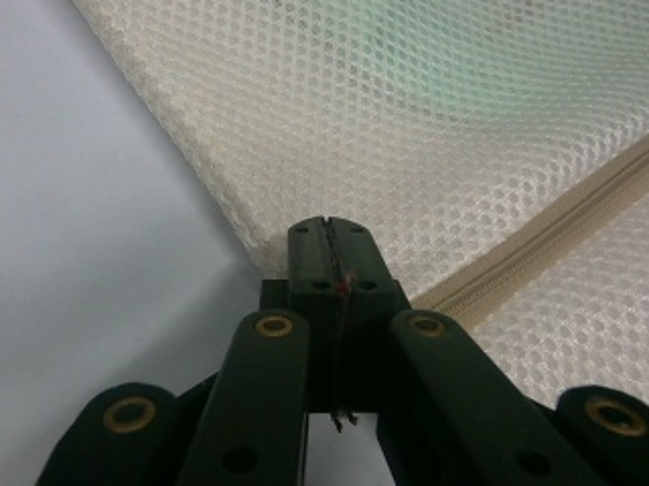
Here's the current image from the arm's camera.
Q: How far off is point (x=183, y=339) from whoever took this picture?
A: ~0.10 m
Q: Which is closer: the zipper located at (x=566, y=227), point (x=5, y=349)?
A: Point (x=5, y=349)
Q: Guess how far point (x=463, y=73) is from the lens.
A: ~0.15 m
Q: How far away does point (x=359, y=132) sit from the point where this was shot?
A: ~0.14 m
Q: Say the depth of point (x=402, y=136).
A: ~0.14 m
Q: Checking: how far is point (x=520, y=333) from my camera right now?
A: ~0.11 m
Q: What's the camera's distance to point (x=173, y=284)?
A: ~0.11 m
